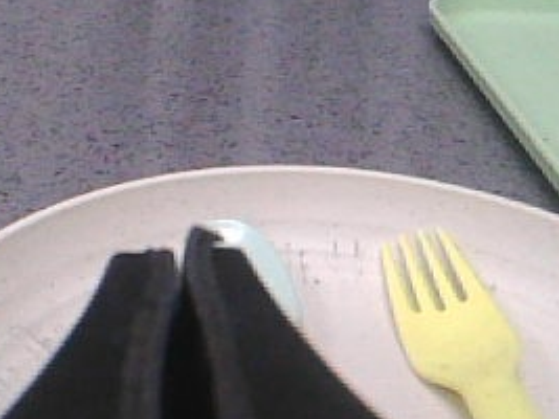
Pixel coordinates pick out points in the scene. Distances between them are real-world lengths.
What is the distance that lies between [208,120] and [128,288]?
276 millimetres

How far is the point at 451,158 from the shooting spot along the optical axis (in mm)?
370

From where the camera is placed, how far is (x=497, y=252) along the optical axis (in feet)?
0.923

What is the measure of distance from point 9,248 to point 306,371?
16.8 centimetres

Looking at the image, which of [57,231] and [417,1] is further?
[417,1]

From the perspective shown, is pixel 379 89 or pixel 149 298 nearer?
pixel 149 298

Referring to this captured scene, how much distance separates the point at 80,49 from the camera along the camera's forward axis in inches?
17.14

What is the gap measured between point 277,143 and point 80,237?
4.82 inches

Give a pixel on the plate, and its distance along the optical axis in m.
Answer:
[28,296], 0.249 m

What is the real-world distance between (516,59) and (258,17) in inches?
4.71

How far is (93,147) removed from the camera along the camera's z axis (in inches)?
13.94

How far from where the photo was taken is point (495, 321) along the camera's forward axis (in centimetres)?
26.1

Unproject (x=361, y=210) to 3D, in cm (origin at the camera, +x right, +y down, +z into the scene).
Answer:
(2.2, 0.0, 29.0)

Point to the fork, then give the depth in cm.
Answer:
(488, 386), 24.4 cm

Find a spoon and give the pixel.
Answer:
(262,265)

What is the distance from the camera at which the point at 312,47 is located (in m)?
0.460

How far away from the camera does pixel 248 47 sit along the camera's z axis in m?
0.454

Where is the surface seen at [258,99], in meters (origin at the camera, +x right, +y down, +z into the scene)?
(-0.008, -0.043, 0.403)

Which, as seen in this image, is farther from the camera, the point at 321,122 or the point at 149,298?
the point at 321,122

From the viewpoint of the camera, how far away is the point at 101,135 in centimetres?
36.3
